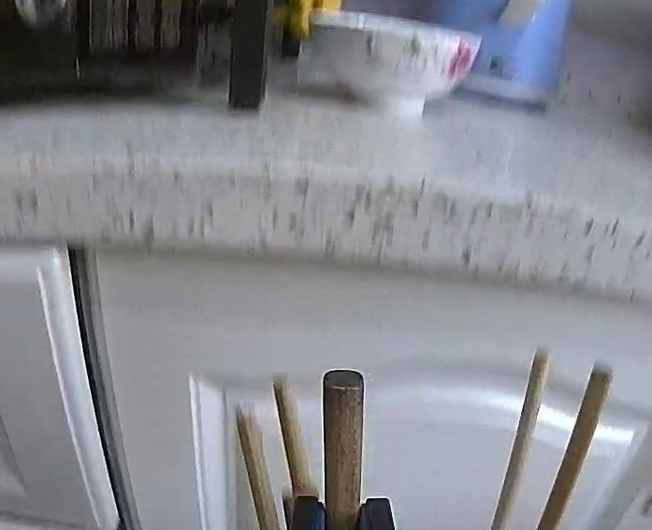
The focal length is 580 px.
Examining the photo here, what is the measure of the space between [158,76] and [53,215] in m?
0.13

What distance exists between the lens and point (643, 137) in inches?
22.42

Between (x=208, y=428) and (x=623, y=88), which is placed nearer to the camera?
(x=208, y=428)

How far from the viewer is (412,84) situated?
37.7 cm

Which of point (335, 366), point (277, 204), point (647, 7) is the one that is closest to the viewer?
point (277, 204)

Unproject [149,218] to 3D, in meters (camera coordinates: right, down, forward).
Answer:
(-0.080, -0.023, 0.256)

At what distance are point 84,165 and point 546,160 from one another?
26.0cm

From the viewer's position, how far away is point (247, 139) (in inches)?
11.37

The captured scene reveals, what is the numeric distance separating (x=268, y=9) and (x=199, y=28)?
0.04 m

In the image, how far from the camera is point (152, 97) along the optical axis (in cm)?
38.3

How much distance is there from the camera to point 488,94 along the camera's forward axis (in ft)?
1.74

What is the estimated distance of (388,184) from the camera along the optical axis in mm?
250

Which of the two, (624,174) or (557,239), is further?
(624,174)

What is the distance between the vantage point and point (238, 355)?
0.31 m

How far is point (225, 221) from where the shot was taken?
0.844ft

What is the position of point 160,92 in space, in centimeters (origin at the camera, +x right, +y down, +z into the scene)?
(-11.9, -13.0, 39.9)

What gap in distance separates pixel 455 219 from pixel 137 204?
0.14 m

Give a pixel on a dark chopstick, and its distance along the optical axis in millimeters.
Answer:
(341,443), 109 millimeters
